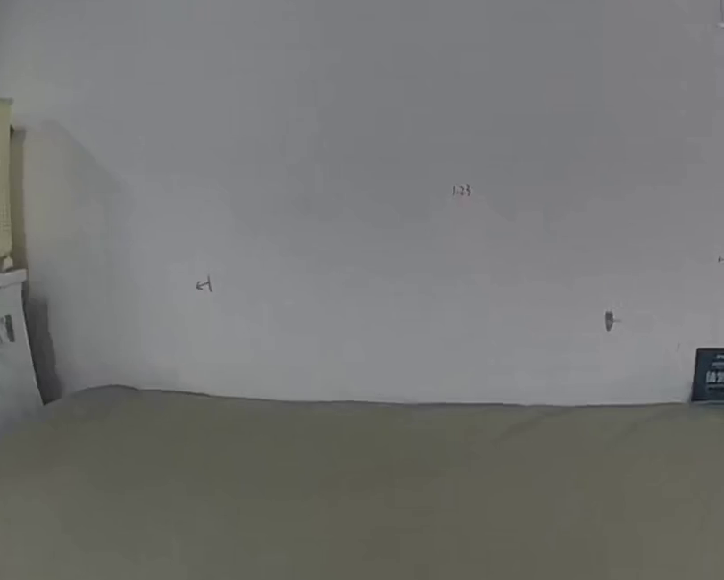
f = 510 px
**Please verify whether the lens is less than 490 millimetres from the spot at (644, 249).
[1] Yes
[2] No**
[2] No

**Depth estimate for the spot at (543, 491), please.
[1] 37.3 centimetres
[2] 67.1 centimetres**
[2] 67.1 centimetres

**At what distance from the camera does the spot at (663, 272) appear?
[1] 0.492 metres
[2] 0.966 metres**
[2] 0.966 metres

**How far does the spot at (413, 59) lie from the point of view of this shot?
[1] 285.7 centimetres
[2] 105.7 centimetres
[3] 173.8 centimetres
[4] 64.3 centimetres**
[2] 105.7 centimetres

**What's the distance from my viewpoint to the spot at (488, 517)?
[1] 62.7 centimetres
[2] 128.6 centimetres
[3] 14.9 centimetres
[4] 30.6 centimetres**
[1] 62.7 centimetres

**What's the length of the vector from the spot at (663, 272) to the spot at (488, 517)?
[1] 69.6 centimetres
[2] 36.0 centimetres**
[1] 69.6 centimetres

